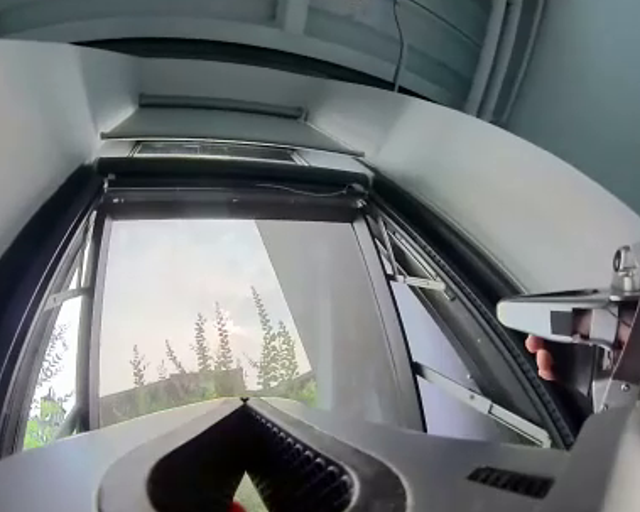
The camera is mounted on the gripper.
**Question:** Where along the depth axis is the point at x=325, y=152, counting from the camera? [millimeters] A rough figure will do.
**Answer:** approximately 729 millimetres

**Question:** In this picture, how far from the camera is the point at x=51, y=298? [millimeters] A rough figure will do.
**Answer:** approximately 213 millimetres

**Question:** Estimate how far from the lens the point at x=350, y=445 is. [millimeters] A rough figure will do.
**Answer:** approximately 68 millimetres

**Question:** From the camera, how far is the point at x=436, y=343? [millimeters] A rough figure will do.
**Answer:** approximately 545 millimetres

